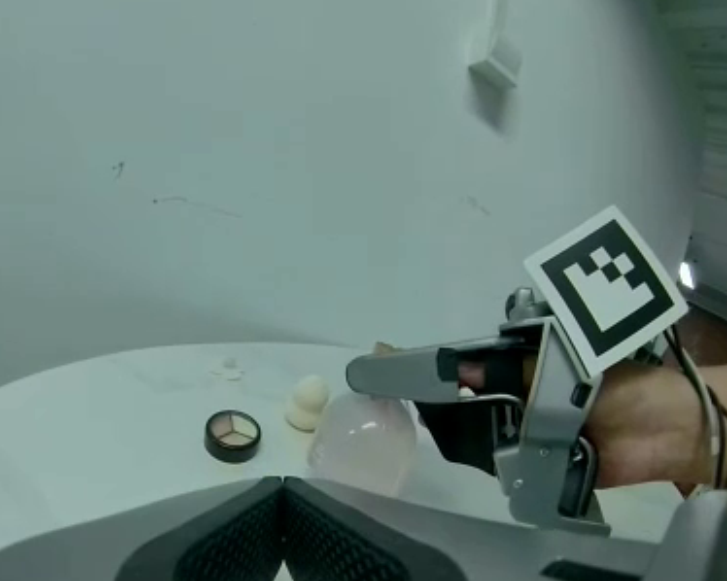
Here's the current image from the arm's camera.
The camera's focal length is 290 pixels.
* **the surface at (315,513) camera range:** 0.074 m.
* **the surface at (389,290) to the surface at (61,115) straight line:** 0.577 m.
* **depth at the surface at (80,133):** 0.254 m.
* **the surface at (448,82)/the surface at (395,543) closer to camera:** The surface at (395,543).
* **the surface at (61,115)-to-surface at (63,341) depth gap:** 0.068 m.
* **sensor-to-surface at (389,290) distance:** 0.537 m.
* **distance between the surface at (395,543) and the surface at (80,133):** 0.502 m.
